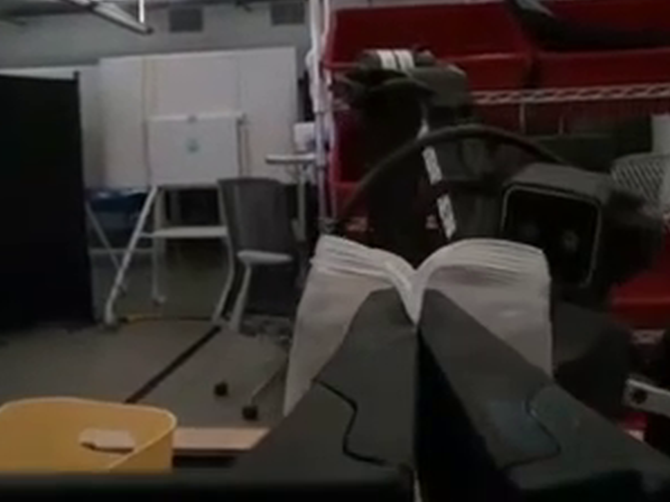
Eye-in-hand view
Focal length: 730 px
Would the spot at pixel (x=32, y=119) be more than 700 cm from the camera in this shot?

Nope.

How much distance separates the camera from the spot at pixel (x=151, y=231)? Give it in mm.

The camera is 5008 mm from the spot at pixel (x=151, y=231).

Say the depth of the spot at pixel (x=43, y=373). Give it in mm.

That's 3771 mm.

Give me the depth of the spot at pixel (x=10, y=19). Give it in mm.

5216 mm.

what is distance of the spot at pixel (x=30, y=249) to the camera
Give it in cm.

The depth is 445.9 cm.

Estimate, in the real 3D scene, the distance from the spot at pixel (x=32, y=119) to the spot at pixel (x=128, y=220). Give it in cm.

My estimate is 92.5 cm.

